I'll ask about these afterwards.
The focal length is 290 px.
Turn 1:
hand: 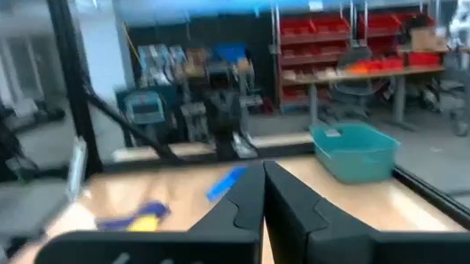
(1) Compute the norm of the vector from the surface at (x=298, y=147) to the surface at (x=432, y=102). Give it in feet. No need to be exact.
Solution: 12 feet
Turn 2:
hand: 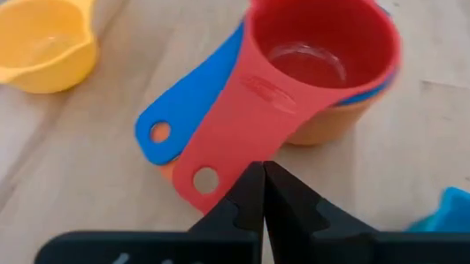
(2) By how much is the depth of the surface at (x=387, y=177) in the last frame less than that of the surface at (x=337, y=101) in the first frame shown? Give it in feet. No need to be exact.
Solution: 12 feet
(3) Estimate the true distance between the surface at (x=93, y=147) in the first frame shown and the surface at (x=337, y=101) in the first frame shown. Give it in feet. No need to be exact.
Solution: 11 feet
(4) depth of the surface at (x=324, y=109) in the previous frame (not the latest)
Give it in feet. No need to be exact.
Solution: 12 feet
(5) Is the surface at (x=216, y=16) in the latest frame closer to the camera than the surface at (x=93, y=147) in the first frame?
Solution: Yes
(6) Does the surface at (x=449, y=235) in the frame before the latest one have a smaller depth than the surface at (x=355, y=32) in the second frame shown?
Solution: Yes
